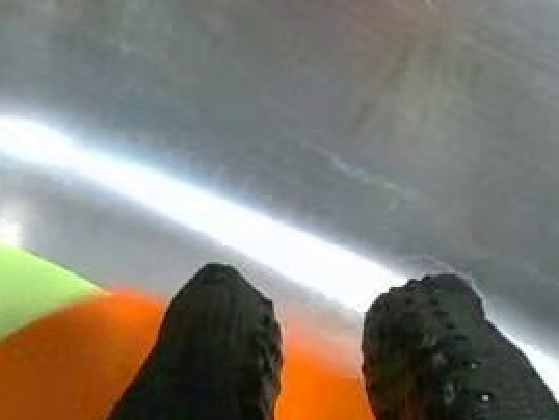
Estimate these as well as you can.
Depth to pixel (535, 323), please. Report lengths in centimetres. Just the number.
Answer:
36.6
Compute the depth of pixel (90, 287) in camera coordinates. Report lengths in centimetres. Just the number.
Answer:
32.8
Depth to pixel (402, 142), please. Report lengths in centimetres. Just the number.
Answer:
34.8
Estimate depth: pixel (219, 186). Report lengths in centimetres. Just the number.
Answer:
37.1
